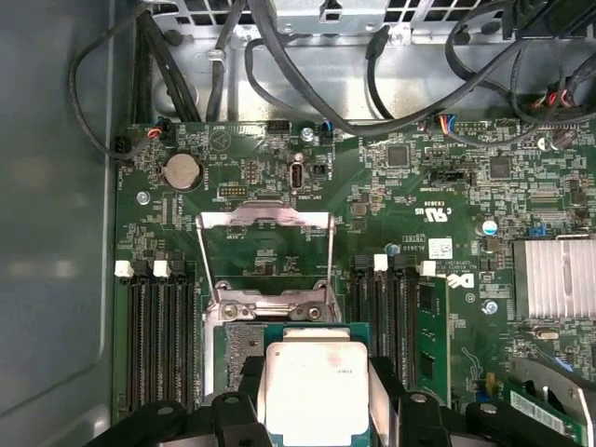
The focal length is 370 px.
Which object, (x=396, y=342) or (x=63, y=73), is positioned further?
(x=396, y=342)

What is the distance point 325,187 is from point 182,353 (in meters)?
0.121

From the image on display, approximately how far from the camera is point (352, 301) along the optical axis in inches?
8.01

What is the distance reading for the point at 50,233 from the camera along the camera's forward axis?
0.161m

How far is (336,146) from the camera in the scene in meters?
0.212

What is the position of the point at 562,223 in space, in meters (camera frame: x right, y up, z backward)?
(0.150, 0.003, -0.206)

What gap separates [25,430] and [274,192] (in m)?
0.153

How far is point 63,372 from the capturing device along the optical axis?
168mm

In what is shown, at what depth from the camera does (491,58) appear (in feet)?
0.750

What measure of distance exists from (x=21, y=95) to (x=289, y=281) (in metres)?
0.147

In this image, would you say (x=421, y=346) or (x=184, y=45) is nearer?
(x=421, y=346)

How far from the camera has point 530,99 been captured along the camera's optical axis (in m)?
0.220

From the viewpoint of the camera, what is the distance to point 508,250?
8.09 inches

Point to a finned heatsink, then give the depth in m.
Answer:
(559,274), 0.193 m

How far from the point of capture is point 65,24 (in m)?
0.172

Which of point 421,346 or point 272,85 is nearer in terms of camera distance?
point 421,346

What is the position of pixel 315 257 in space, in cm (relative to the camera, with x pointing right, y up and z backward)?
(1.1, -1.7, -20.7)

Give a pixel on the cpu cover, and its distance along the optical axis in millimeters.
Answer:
(265, 210), 206 millimeters

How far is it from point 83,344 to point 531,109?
0.271 m
